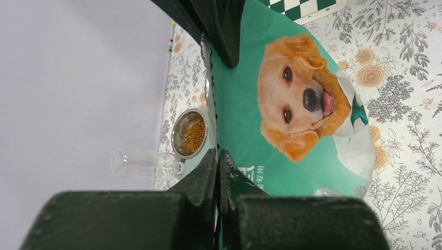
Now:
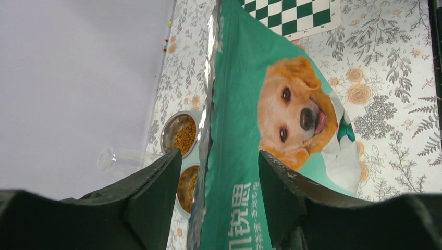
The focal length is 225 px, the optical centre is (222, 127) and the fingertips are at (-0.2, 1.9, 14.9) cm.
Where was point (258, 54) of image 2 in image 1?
[255, 31]
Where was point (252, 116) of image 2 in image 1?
[251, 97]
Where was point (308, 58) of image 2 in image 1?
[312, 37]
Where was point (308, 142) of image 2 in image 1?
[319, 124]
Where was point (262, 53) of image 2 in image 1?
[260, 30]
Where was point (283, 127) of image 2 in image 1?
[286, 107]
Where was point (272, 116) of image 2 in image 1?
[274, 96]
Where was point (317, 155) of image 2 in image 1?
[327, 138]
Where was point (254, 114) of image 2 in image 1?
[253, 95]
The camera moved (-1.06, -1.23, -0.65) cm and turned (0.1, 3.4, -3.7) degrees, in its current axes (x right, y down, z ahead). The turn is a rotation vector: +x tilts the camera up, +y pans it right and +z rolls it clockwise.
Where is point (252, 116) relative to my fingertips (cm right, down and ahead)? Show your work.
Same point in image 1: (251, 97)
Lens distortion: small
Corrected for the turn = (251, 97) rotated by (-0.1, -3.4, 3.7) degrees = (239, 99)
Parallax in y = 99 − 116 = -17 px
Pixels from centre = 99 − 127 = -28 px
Depth = (focal length × move down − pixels from centre × move ahead) / parallax = (225 × (-1.23) − (-28) × (-0.65)) / (-17) = (-276.75 − 18.2) / (-17) = -294.95 / (-17) = 17.3 cm
Right of the camera = (x − centre x) × depth / focal length = (252 − 222) × 17.3 / 225 = 2.3 cm
Down from the camera = (y − centre y) × depth / focal length = (116 − 127) × 17.3 / 225 = -0.8 cm
From the fingertips = (right, down, depth) − fingertips = (2.3, -0.8, 17.3) − (-0.2, 1.9, 14.9) = (2.5, -2.7, 2.4) cm
Between the fingers? no
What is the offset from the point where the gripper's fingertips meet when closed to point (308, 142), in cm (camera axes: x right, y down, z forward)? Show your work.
Same point in image 1: (319, 124)
Lens distortion: small
Corrected for the turn = (319, 124) rotated by (-0.1, -3.4, 3.7) degrees = (304, 130)
Parallax in y = 130 − 142 = -12 px
Pixels from centre = 130 − 127 = 3 px
Depth = (focal length × move down − pixels from centre × move ahead) / parallax = (225 × (-1.23) − 3 × (-0.65)) / (-12) = (-276.75 − (-1.95)) / (-12) = -274.8 / (-12) = 22.9 cm
Right of the camera = (x − centre x) × depth / focal length = (308 − 222) × 22.9 / 225 = 8.8 cm
Down from the camera = (y − centre y) × depth / focal length = (142 − 127) × 22.9 / 225 = 1.5 cm
From the fingertips = (right, down, depth) − fingertips = (8.8, 1.5, 22.9) − (-0.2, 1.9, 14.9) = (9.0, -0.4, 8.0) cm
Between the fingers? no
